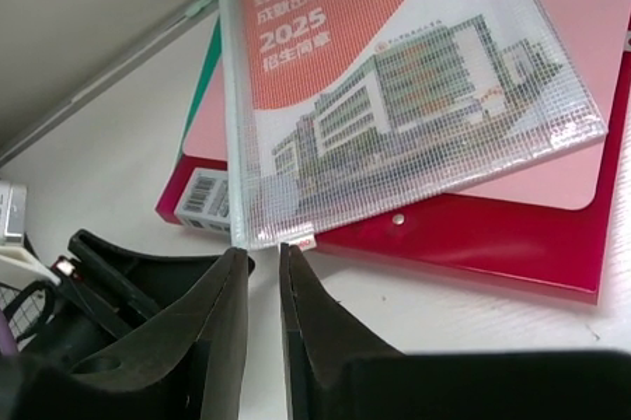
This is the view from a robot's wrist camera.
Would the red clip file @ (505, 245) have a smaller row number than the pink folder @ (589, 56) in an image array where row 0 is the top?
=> No.
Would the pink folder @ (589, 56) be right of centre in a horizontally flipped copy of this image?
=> No.
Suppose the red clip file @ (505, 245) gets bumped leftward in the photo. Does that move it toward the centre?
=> Yes.
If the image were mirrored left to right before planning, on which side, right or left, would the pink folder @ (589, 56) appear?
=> Left.
